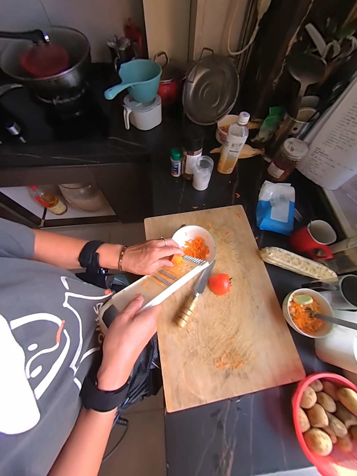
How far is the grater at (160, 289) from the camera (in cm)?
35.5
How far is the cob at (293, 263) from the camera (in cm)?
50.5
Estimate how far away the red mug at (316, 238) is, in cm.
50.8
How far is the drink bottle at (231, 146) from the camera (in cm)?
57.6
